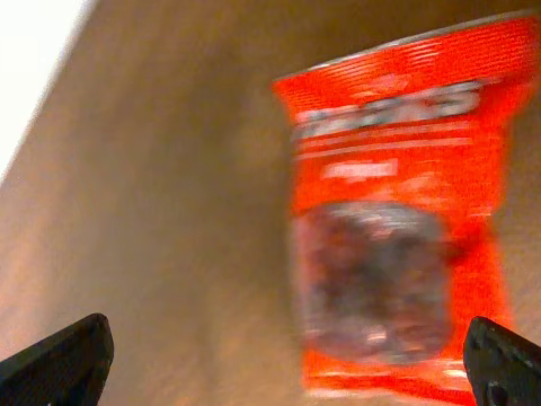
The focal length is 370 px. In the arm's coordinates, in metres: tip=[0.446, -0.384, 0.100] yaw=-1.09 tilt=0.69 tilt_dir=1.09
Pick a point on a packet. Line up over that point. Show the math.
Packet: pixel (400, 111)
Where the gripper would land: (372, 293)
Offset right in the picture: about 0.017 m
Offset up in the picture: about 0.093 m
Picture right, in the arm's axes = (cos(yaw), sin(yaw)) = (cos(-1.09), sin(-1.09)) = (0.462, -0.887)
Picture up, in the arm's axes = (-sin(yaw), cos(yaw)) = (0.887, 0.462)
Move = offset right * picture right + offset up * picture up = 0.017 * (0.462, -0.887) + 0.093 * (0.887, 0.462) = (0.090, 0.028) m
Goal = tip + move = (0.446, -0.384) + (0.090, 0.028) = (0.536, -0.356) m
Distance to move = sqrt(0.090^2 + 0.028^2) = 0.094 m
Lined up before the move (within 0.02 m)? 0.094 >= 0.02, so no
